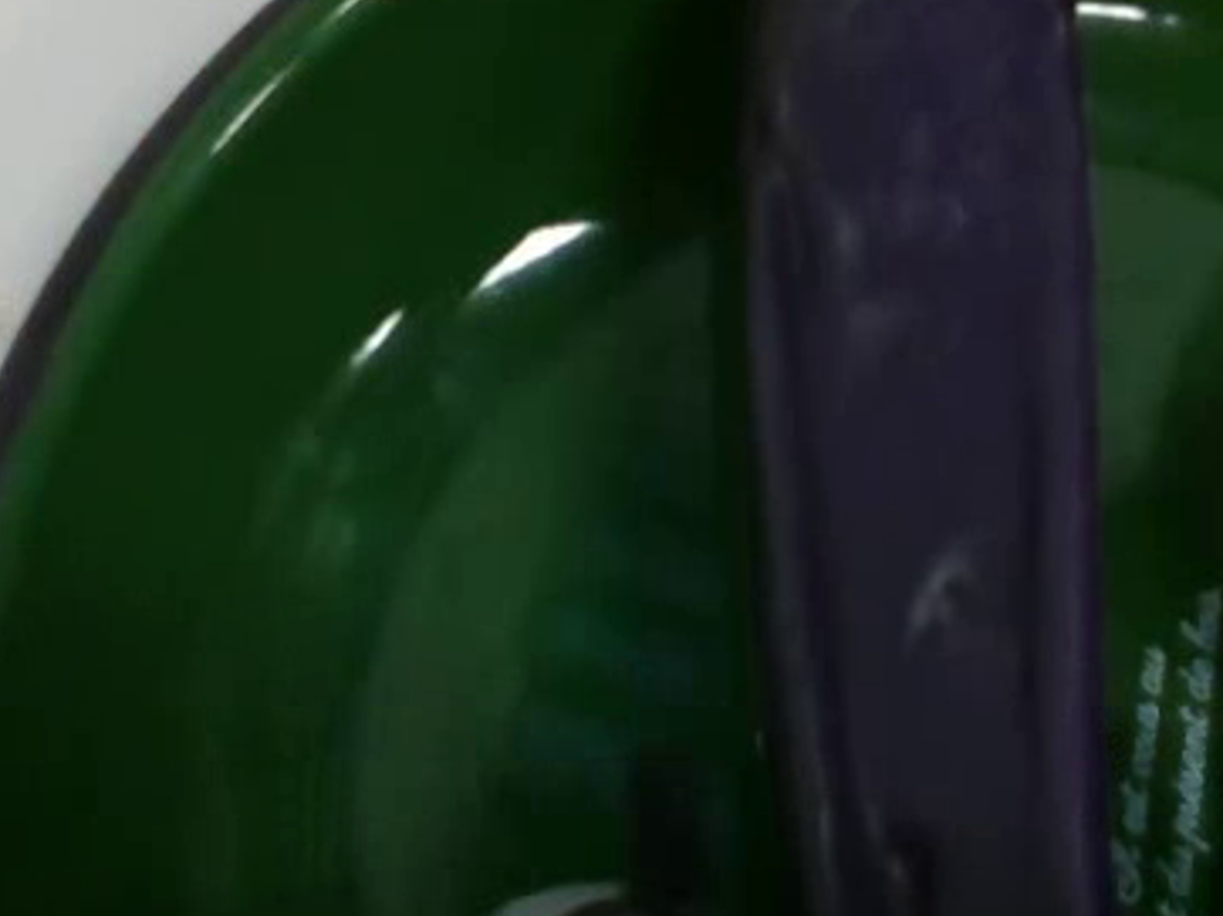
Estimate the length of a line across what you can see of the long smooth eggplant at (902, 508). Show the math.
Physical span ≈ 3.0 cm
Opposite edges: (762, 515), (1096, 500)
Apparent span = √((1096 − 762)² + (515 − 500)²) = 334 px
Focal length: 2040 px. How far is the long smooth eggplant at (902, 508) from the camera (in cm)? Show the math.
Distance from the camera = focal length × physical span ÷ apparent span = 2040 × 3.0 ÷ 334 = 18.3 cm
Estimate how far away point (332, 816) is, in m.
0.219
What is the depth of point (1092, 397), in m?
0.187
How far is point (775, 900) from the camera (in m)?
0.217
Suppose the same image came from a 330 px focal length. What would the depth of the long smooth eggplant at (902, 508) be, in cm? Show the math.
Distance from the camera = focal length × physical span ÷ apparent span = 330 × 3.0 ÷ 334 = 3.0 cm
